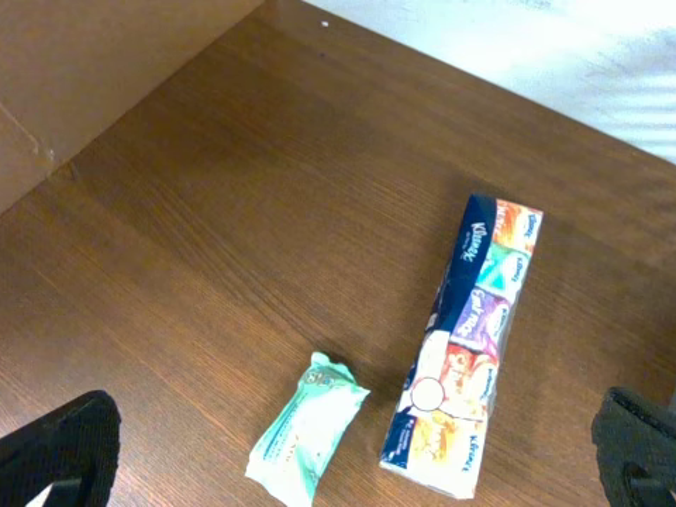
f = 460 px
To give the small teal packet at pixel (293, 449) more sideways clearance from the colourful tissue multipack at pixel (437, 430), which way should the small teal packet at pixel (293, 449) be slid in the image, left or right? left
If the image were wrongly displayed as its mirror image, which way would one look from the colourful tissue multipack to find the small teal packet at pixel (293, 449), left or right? right
